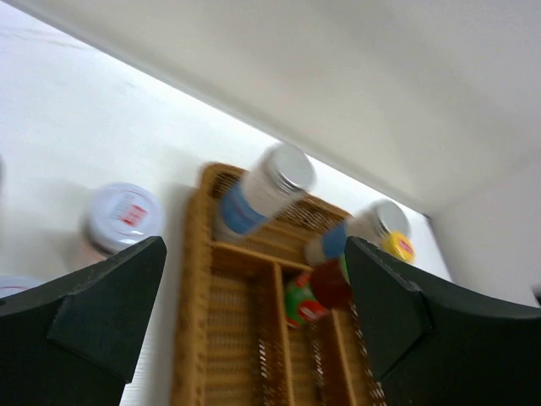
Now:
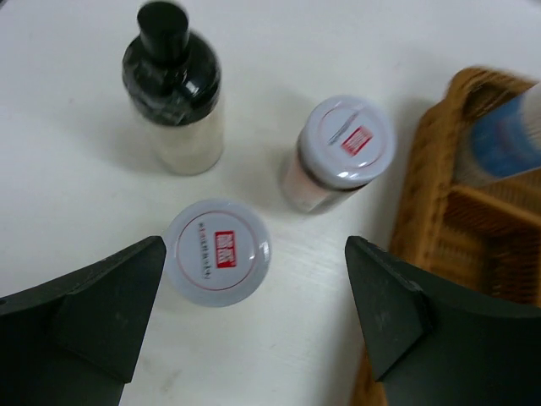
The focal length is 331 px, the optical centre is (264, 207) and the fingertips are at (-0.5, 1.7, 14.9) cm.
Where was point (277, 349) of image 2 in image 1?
out of view
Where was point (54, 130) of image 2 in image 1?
out of view
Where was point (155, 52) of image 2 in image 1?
out of view
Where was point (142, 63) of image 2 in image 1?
out of view
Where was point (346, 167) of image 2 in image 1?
[129, 236]
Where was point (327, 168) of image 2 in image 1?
[113, 238]
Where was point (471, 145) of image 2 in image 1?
[220, 214]
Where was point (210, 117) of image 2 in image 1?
out of view
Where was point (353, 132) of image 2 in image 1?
[132, 209]
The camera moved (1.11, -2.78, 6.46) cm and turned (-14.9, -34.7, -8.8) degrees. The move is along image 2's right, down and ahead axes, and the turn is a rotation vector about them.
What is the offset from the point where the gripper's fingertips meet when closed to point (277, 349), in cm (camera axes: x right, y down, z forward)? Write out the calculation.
In image 1: out of view, so can't triangulate
Depth by eye ≈ 26.5 cm
Right of the camera = (x - centre x) * depth / focal length = (277 - 264) * 26.5 / 331 = 1.0 cm
Down from the camera = (y - centre y) * depth / focal length = (349 - 207) * 26.5 / 331 = 11.4 cm
Offset = (right, down, depth) - fingertips = (1.0, 11.4, 26.5) - (-0.5, 1.7, 14.9) = (1.5, 9.7, 11.6) cm
Between the fingers? no
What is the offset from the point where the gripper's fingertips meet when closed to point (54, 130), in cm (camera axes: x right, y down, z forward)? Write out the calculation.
In image 1: out of view, so can't triangulate
Depth by eye ≈ 28.4 cm
Right of the camera ≈ -18.3 cm
Down from the camera ≈ -6.7 cm
Offset = (right, down, depth) - fingertips = (-18.3, -6.7, 28.4) - (-0.5, 1.7, 14.9) = (-17.8, -8.4, 13.5) cm
Between the fingers? no
